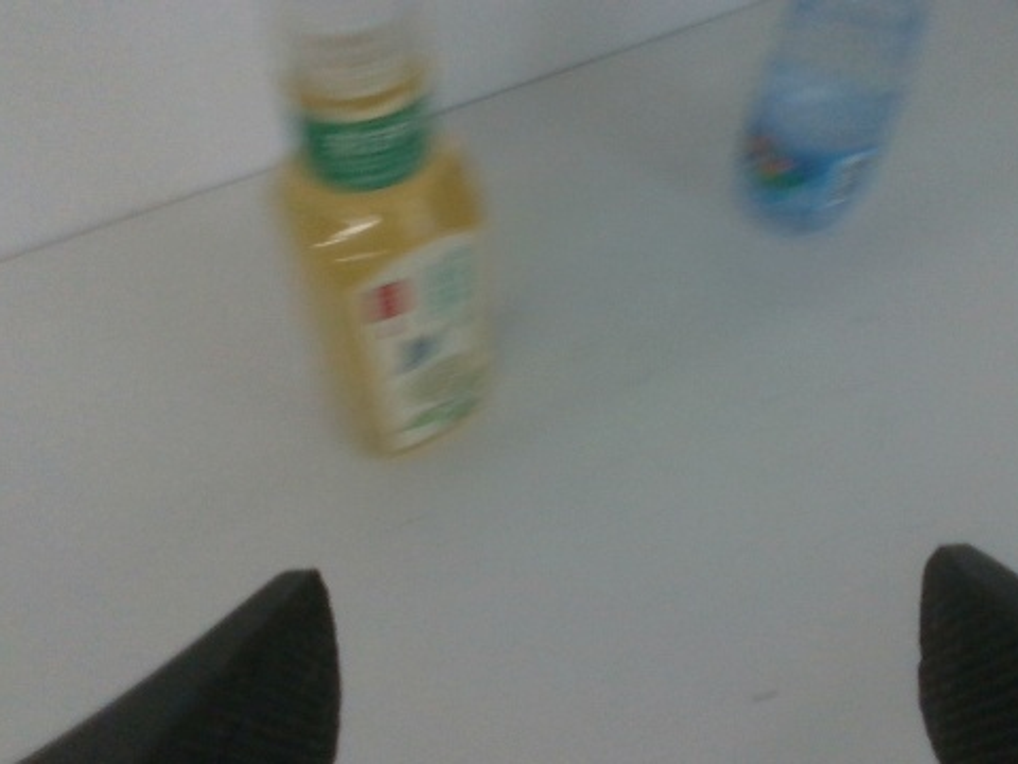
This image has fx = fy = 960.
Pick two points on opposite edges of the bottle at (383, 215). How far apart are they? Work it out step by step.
True size ≈ 6.4 cm
Endpoints: (296, 239), (477, 191)
Size in pixels = sqrt((477 - 296)^2 + (239 - 191)^2) = 187 px
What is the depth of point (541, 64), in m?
0.558
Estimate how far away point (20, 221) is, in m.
0.455
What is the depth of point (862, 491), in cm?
41.8
